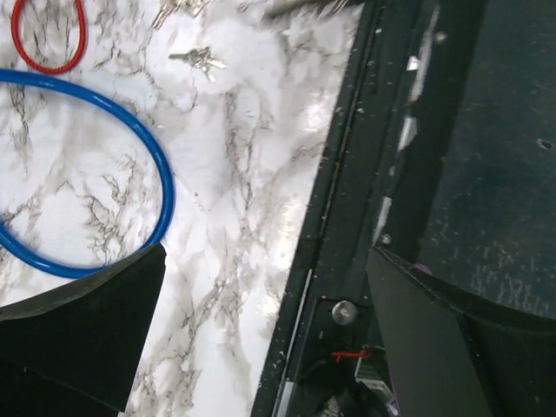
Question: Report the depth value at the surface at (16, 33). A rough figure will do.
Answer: 0.31 meters.

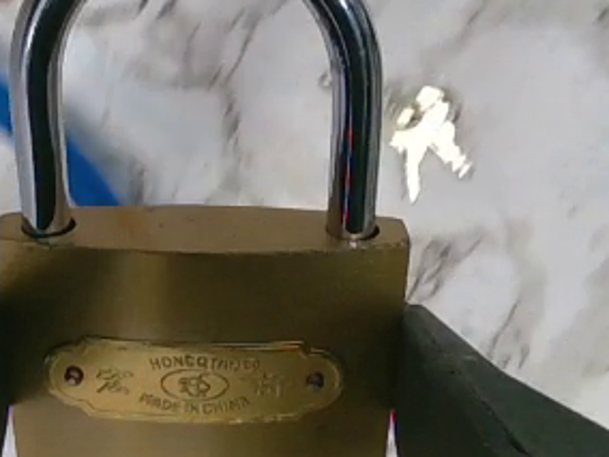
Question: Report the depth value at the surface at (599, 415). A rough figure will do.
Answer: 0.31 meters.

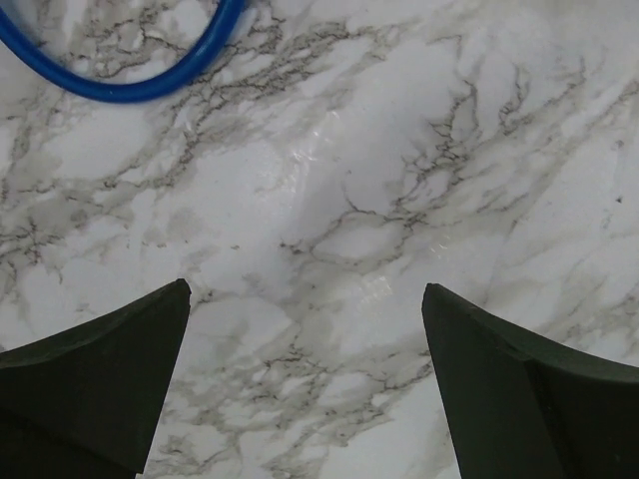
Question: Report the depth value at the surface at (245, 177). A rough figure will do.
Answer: 0.25 meters.

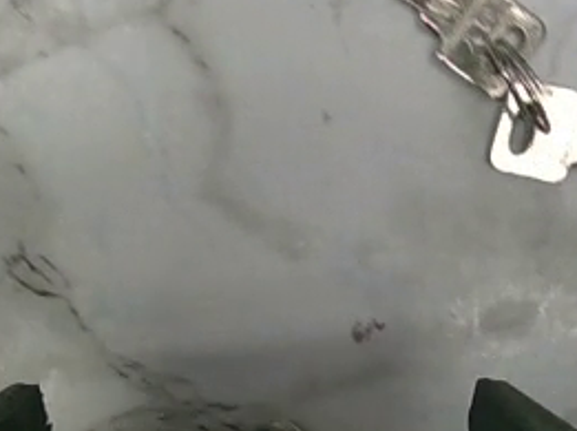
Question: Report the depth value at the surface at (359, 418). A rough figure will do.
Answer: 0.18 meters.

